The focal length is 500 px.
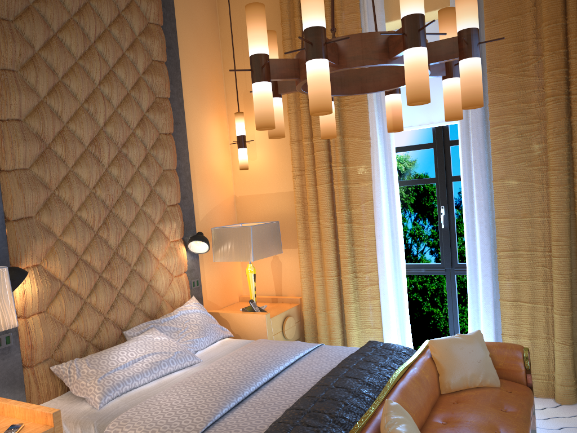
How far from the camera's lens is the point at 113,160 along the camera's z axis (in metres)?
3.61

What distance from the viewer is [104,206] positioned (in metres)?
3.50

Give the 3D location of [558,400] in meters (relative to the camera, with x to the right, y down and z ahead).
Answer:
(1.93, 1.23, 3.57)

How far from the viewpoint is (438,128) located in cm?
423

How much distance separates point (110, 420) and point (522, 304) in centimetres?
292

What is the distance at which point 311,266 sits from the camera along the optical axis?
14.8 ft

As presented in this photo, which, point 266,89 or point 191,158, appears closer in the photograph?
point 266,89

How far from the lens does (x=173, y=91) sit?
4.23 meters

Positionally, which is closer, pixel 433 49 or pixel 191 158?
pixel 433 49

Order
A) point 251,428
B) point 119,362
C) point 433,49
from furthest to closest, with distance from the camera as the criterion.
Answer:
point 119,362 > point 251,428 > point 433,49

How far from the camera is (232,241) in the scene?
424 centimetres

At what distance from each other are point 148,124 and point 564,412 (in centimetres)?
367

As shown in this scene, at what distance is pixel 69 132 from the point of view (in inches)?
129

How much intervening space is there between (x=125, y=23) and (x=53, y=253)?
1.81 meters

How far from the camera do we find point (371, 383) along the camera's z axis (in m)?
2.73

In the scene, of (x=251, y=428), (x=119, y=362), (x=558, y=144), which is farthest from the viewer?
(x=558, y=144)

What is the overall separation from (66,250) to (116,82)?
4.21 ft

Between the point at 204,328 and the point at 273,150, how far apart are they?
1825 mm

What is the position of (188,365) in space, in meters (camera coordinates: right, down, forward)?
(-0.68, 0.94, 3.39)

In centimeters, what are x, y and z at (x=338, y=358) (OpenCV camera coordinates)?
(33, 87, 329)

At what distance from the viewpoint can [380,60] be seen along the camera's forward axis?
2015mm

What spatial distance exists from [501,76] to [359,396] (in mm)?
2509

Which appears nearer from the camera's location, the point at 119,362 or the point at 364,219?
the point at 119,362
